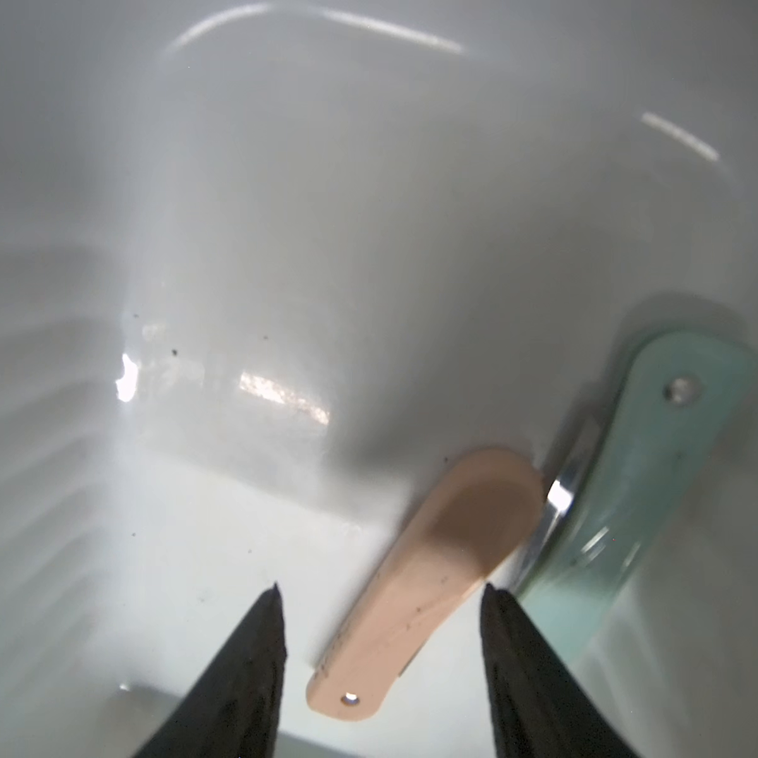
If the gripper moves 2 cm in the direction it points, is it still short of the mint folding knife at column 648, row 472, or not? Write 1 for yes and 0 for no.
0
Report the horizontal and vertical correction that brings the gripper in line with the mint folding knife at column 648, row 472. Report lengths in cm.
right: 5.3 cm / up: 3.0 cm
